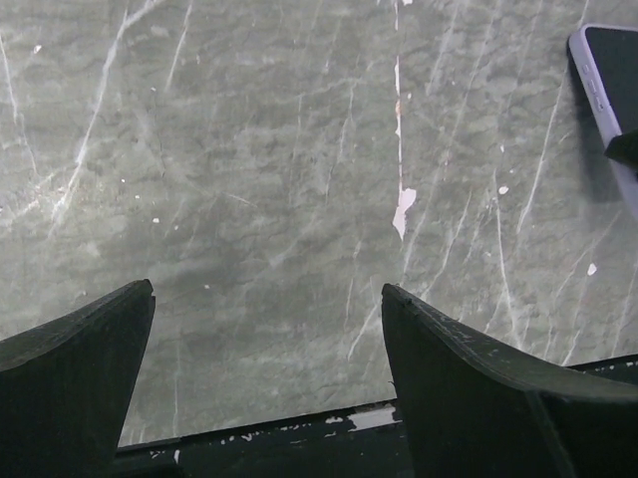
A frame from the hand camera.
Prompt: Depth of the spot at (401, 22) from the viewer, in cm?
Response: 27.6

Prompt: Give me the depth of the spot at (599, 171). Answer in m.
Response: 0.350

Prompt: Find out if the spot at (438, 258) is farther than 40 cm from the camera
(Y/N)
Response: N.

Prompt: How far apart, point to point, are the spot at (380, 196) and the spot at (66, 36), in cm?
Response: 19.1

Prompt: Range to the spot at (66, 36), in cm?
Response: 20.0

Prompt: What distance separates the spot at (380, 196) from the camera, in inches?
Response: 10.7

